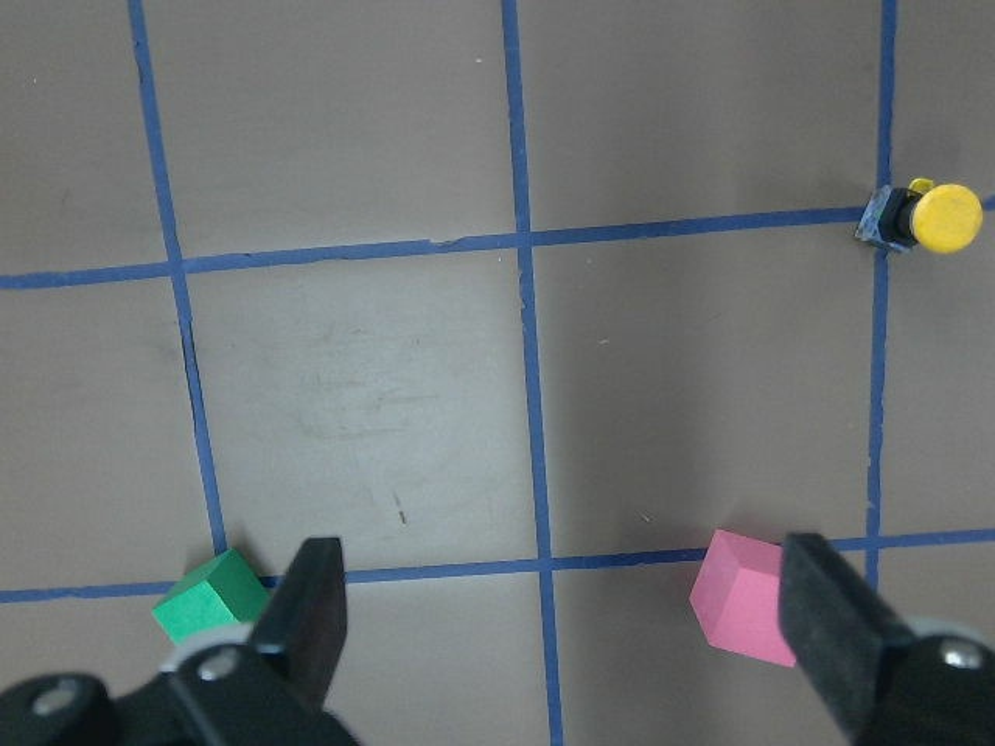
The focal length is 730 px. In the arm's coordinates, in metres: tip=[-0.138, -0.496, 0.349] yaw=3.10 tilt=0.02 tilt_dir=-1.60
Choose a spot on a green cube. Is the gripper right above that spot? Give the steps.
Green cube: pixel (223, 591)
Spot straight below the gripper: (538, 334)
Gap right in the image ≈ -0.219 m
Gap up in the image ≈ -0.170 m
Image right, in the arm's axes = (cos(yaw), sin(yaw)) = (cos(3.10), sin(3.10)) = (-0.999, 0.042)
Image up, in the arm's axes = (-sin(yaw), cos(yaw)) = (-0.042, -0.999)
Move = gap right × image right + gap up × image up = -0.219 × (-0.999, 0.042) + (-0.170) × (-0.042, -0.999) = (0.226, 0.161) m
New position = tip + move = (-0.138, -0.496) + (0.226, 0.161) = (0.088, -0.335) m
Distance to move = √(0.226² + 0.161²) = 0.277 m
Lined up (within 0.02 m)? 0.277 ≥ 0.02, so no
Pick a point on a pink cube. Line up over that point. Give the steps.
Pink cube: pixel (737, 586)
Spot straight below the gripper: (538, 334)
Gap right in the image ≈ 0.127 m
Gap up in the image ≈ -0.157 m
Image right, in the arm's axes = (cos(yaw), sin(yaw)) = (cos(3.10), sin(3.10)) = (-0.999, 0.042)
Image up, in the arm's axes = (-sin(yaw), cos(yaw)) = (-0.042, -0.999)
Move = gap right × image right + gap up × image up = 0.127 × (-0.999, 0.042) + (-0.157) × (-0.042, -0.999) = (-0.120, 0.162) m
New position = tip + move = (-0.138, -0.496) + (-0.120, 0.162) = (-0.258, -0.334) m
Distance to move = √((-0.120)² + 0.162²) = 0.202 m
Lined up already (within 0.02 m)? 0.202 ≥ 0.02, so no
